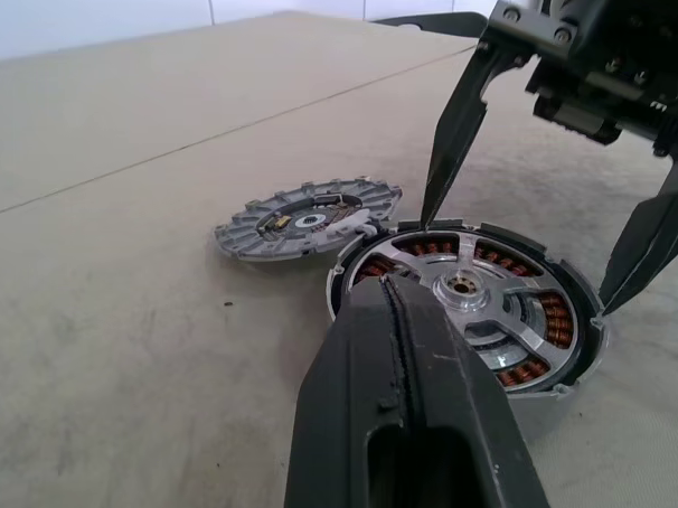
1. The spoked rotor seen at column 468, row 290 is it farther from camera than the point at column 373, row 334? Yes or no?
yes
